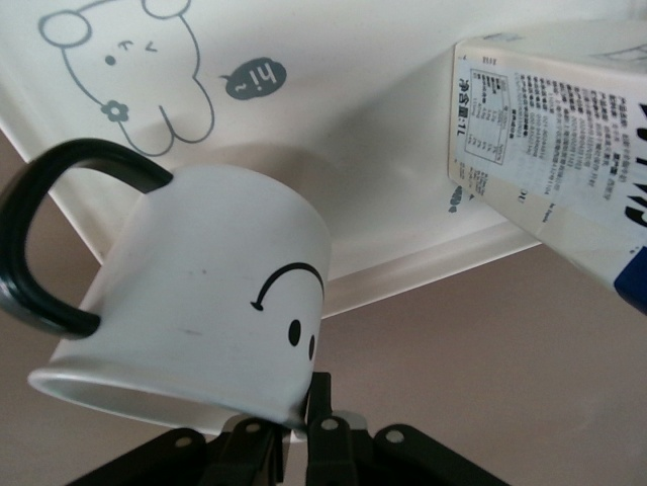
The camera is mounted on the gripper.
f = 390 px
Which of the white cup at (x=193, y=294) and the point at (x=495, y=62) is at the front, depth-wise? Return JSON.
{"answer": "white cup at (x=193, y=294)"}

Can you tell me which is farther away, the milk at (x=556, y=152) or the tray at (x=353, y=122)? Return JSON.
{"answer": "tray"}

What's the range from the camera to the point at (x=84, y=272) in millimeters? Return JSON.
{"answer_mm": 208}

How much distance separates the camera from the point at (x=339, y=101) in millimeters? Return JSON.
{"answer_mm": 190}

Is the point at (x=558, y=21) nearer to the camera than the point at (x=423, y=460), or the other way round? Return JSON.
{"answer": "point at (x=423, y=460)"}

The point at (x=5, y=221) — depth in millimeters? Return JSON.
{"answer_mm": 91}

